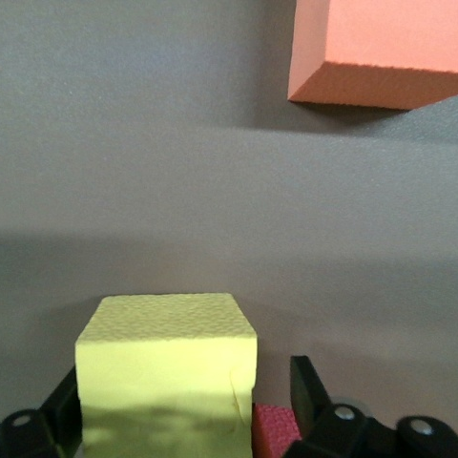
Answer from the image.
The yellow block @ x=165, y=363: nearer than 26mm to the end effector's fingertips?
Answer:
No
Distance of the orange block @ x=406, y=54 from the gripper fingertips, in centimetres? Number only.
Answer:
14.2
